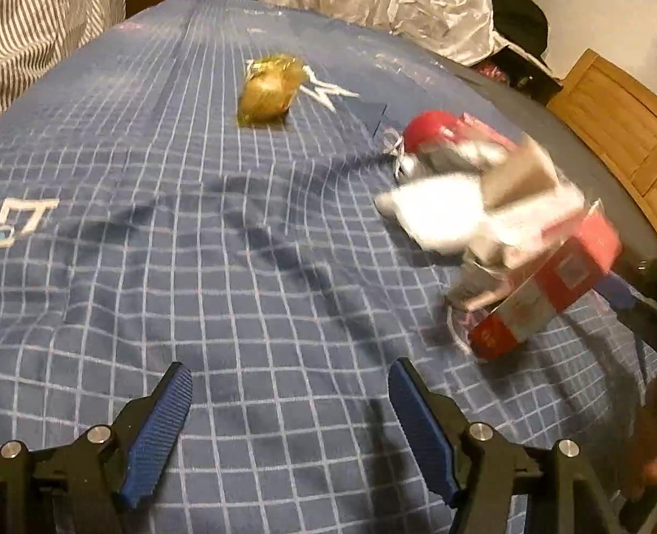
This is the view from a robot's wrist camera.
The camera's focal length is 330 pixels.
For the log: distance between the surface at (208, 429) and the surface at (285, 108)?
23.9 cm
What's the camera-distance offset of the surface at (174, 16) beyond the surface at (208, 429)?
37.3 cm
what is distance of the surface at (190, 41) to the camera
36.6 cm
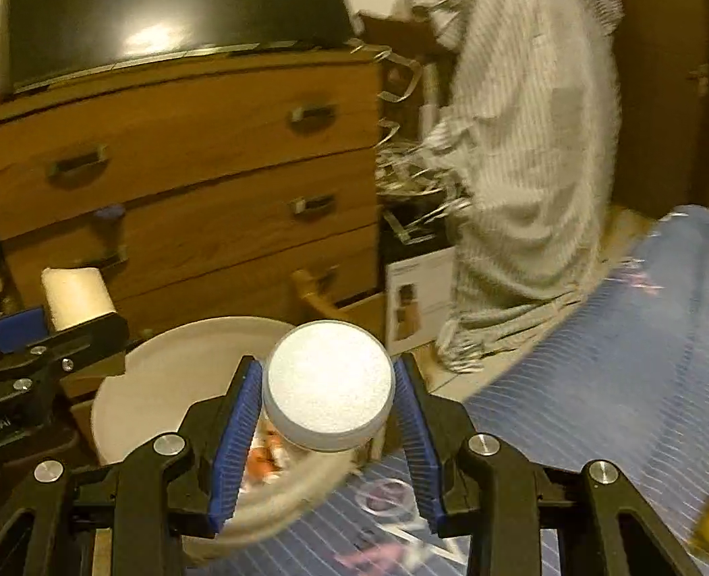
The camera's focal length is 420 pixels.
For the log: distance between the surface at (114, 216) and the surface at (552, 394)?
63.6 cm
what is distance of the surface at (309, 27) to the camera
83.7 cm
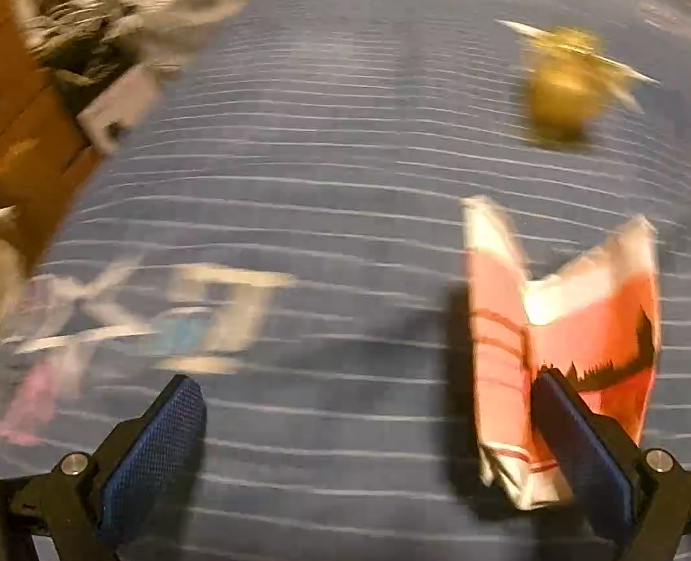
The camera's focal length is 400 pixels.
For the log: distance between the surface at (551, 314) and the surface at (620, 127)?
15.8 cm
what is distance of the surface at (620, 127) to the camera
18.7 cm
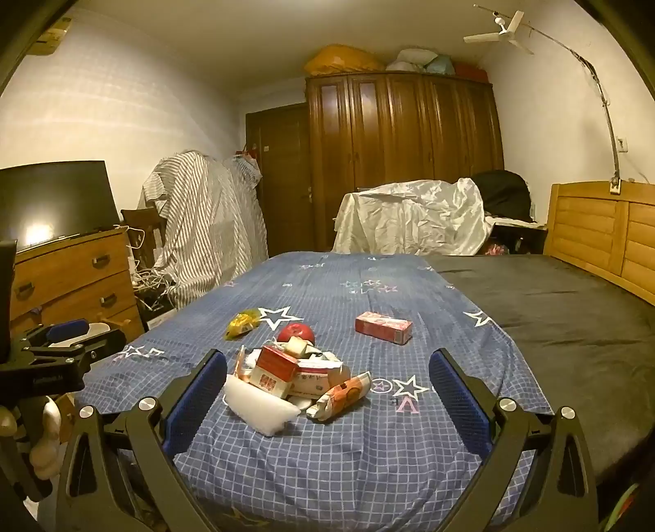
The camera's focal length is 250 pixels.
For the log: distance between the surface at (473, 291) and the surface at (231, 176)?
206.3 cm
what is distance of the surface at (330, 219) to the camera
218.3 cm
